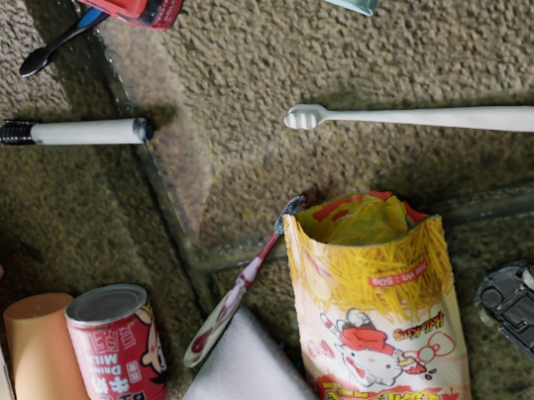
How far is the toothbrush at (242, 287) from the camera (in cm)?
68.1
